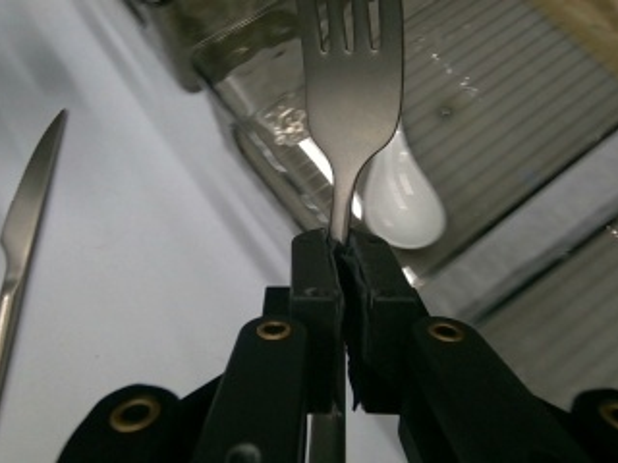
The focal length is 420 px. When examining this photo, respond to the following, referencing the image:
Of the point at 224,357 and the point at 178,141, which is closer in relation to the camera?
the point at 224,357

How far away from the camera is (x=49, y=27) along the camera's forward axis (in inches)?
11.99

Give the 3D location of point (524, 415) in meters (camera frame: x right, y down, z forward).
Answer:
(0.026, 0.022, 0.051)

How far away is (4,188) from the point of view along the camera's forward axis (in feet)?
0.861

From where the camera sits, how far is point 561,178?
0.846 ft

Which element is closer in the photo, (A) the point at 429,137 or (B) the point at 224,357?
(B) the point at 224,357

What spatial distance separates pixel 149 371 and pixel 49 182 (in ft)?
0.460

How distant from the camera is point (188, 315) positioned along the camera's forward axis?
23.5 centimetres

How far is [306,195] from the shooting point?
0.258 metres

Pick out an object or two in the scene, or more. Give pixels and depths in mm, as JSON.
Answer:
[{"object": "fork", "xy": [354, 85], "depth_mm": 94}]

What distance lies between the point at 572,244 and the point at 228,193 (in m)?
0.204

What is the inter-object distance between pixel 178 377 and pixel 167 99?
0.181 metres

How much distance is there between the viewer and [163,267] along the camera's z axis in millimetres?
245

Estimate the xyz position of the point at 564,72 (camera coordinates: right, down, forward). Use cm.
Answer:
(17.1, -10.7, 28.6)

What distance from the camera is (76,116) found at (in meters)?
0.279

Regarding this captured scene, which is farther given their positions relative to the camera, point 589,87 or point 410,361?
point 589,87

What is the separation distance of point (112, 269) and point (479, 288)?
0.212 m

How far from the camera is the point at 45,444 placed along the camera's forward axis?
214mm
